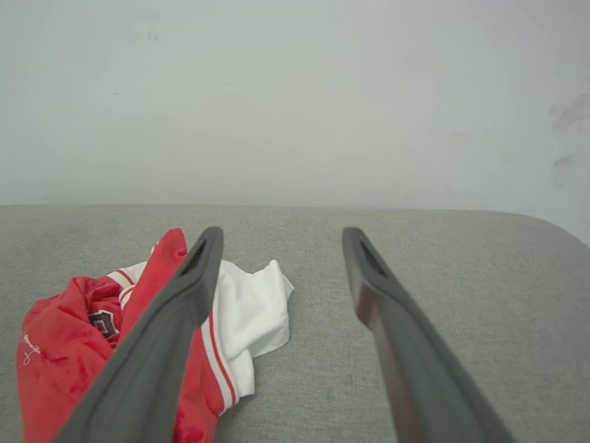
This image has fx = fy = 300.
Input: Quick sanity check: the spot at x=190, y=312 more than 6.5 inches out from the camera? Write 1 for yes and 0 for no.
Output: 0
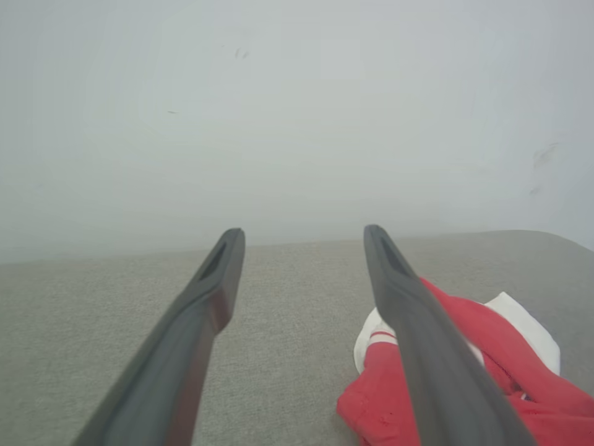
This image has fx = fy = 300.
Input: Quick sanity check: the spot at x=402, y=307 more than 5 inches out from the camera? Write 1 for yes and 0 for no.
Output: 0
